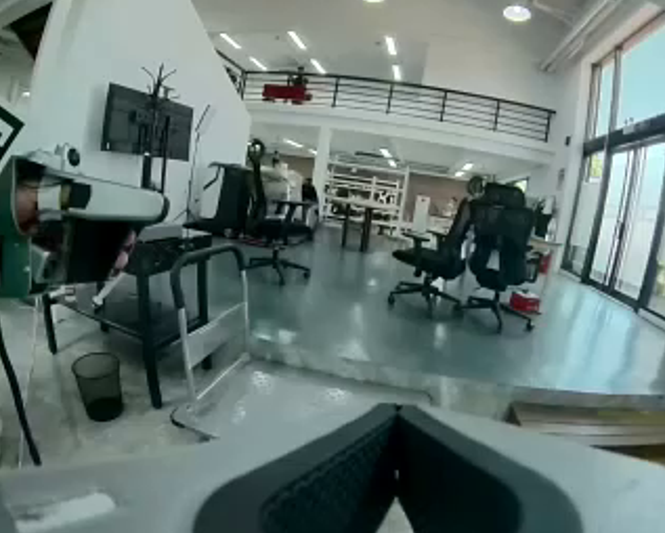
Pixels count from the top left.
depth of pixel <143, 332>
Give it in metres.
It's about 1.46 meters away.
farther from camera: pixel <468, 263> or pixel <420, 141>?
Pixel <420, 141> sits farther back.
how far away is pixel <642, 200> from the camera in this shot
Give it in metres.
Looks like 3.02 meters.
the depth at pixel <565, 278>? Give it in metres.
4.64 meters from the camera.
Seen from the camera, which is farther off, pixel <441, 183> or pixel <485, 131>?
It's pixel <441, 183>.
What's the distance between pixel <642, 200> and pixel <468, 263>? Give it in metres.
About 3.31 meters apart.
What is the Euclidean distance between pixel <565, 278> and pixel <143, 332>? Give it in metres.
I'd say 5.89 meters.
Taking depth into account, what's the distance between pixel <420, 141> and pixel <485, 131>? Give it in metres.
Estimated: 1.49 meters.
